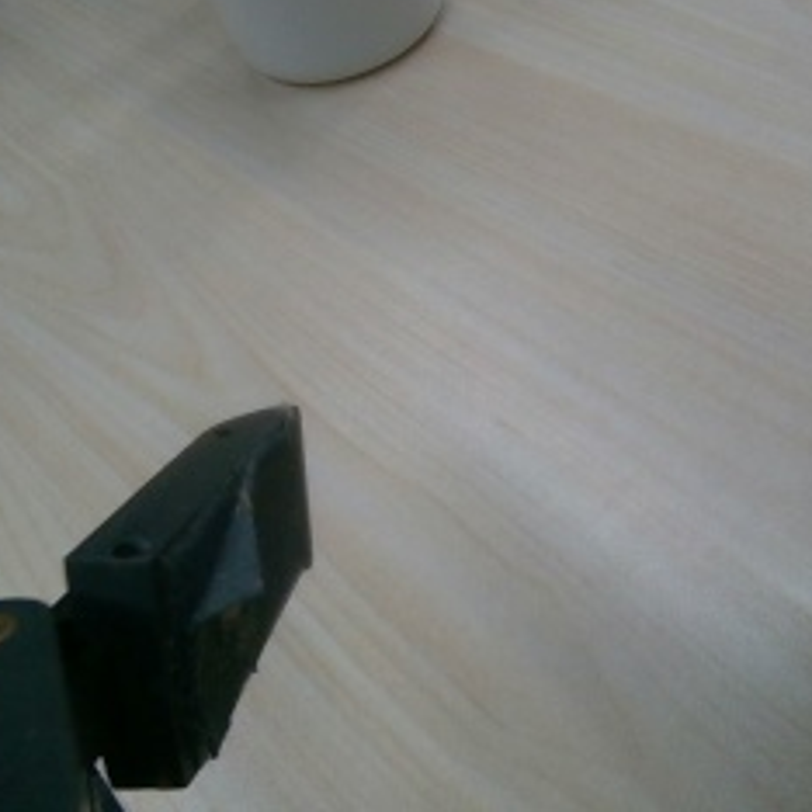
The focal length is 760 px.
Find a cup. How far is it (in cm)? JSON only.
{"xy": [327, 22], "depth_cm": 22.2}
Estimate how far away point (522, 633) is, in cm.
13.3
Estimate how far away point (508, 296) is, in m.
0.176
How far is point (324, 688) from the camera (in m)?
0.134
